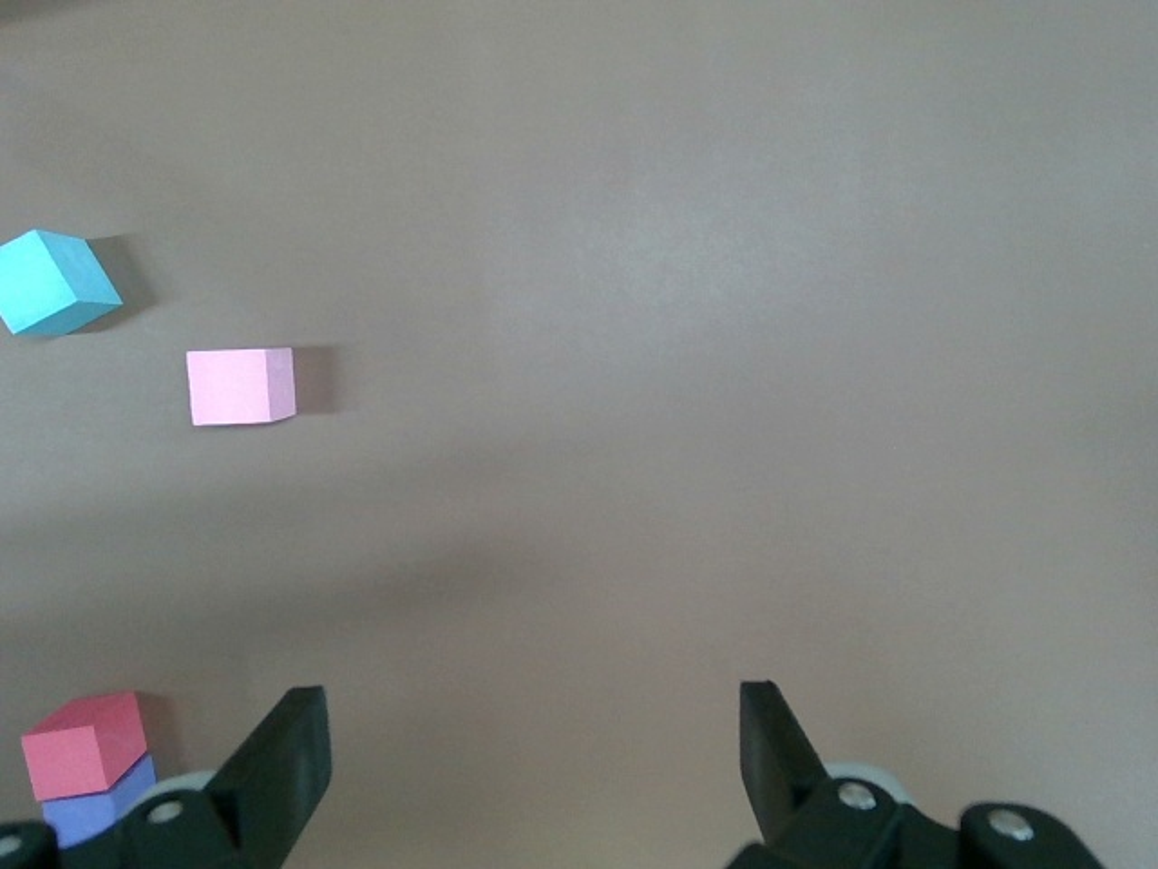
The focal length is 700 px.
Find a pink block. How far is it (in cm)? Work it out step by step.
Position in the image: (239, 388)
Opposite edges: (239, 350), (243, 423)
Span in pixels = √((243 − 239)² + (423 − 350)²) = 73 px
Real span ≈ 5.7 cm
Depth = focal length × real span / span in pixels = 700 × 5.7 / 73 = 54.7 cm
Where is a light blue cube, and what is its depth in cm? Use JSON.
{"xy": [55, 281], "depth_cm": 53.3}
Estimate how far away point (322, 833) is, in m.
0.663
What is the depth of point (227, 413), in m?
0.552
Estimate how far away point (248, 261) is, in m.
0.597
